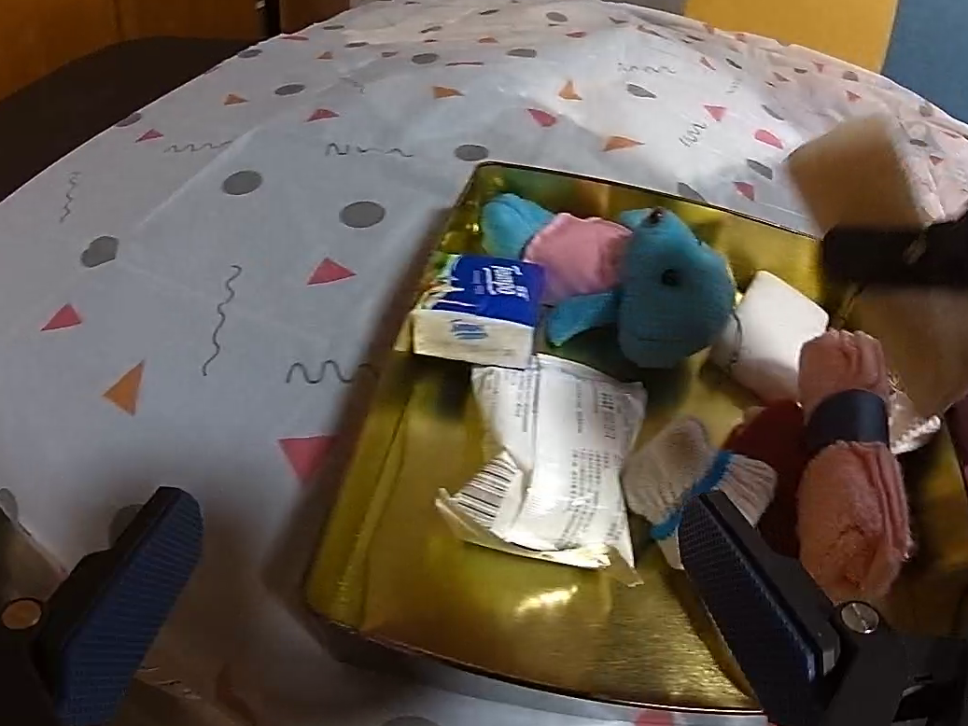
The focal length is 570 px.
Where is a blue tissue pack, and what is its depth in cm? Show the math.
Position in the image: (488, 291)
Opposite edges: (418, 302), (538, 318)
Span in pixels = √((538 − 418)² + (318 − 302)²) = 121 px
Actual span ≈ 5.3 cm
Distance from the camera = focal length × actual span ÷ span in pixels = 570 × 5.3 ÷ 121 = 25.0 cm
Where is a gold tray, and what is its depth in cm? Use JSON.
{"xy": [536, 642], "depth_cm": 19.1}
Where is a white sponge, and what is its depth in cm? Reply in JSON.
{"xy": [779, 325], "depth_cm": 28.8}
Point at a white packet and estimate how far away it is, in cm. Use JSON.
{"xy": [556, 463], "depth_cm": 20.9}
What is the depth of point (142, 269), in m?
0.333
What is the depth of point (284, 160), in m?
0.430
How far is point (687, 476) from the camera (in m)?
0.193
